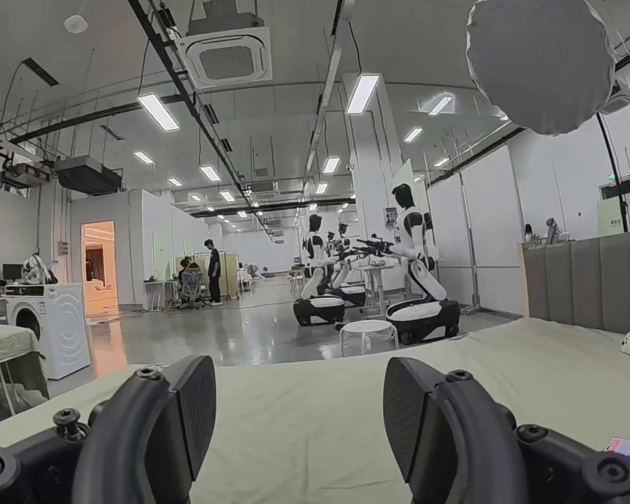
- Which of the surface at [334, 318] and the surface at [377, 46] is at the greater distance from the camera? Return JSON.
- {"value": "surface at [377, 46]"}
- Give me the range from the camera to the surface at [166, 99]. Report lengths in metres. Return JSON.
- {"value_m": 3.94}
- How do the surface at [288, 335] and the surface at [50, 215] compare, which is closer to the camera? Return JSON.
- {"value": "surface at [288, 335]"}
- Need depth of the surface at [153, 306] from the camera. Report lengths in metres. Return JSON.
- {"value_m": 6.74}
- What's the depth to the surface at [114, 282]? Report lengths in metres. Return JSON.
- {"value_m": 6.59}
